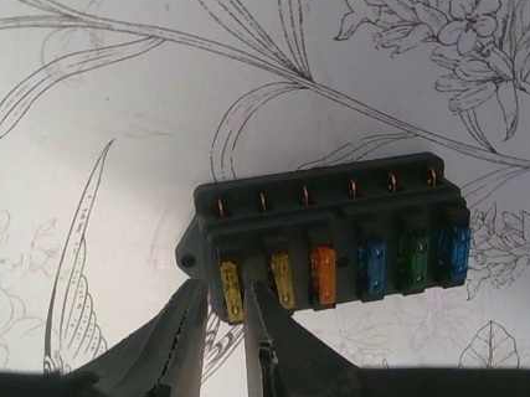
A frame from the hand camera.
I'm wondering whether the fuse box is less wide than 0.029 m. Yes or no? no
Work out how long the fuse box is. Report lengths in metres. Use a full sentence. End to end, the fuse box spans about 0.105 m.
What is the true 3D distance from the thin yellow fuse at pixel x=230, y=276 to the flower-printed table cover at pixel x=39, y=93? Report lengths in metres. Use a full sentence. The actual distance between the thin yellow fuse at pixel x=230, y=276 and the flower-printed table cover at pixel x=39, y=93 is close to 0.088 m.
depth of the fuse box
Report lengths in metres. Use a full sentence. The estimated depth of the fuse box from the camera is 0.162 m.
